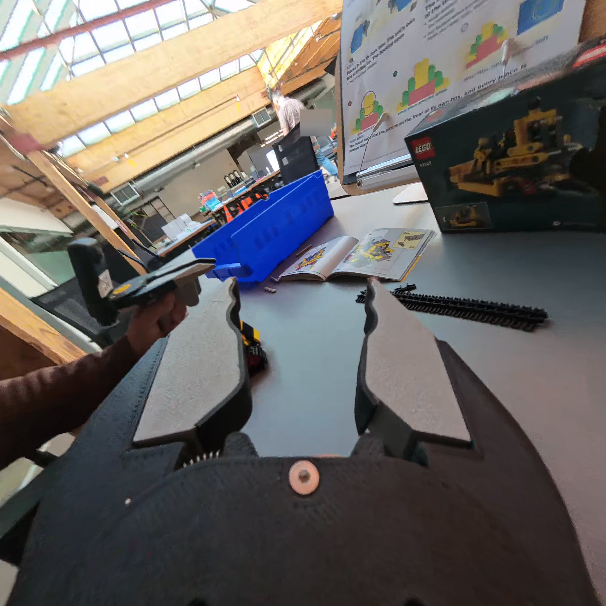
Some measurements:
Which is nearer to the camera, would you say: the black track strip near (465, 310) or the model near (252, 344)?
The black track strip.
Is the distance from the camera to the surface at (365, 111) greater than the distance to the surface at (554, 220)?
Yep.
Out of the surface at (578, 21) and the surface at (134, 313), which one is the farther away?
The surface at (134, 313).
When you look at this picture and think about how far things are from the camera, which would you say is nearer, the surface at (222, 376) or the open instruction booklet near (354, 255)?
The surface at (222, 376).
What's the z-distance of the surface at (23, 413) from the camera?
Approx. 33.6 cm.
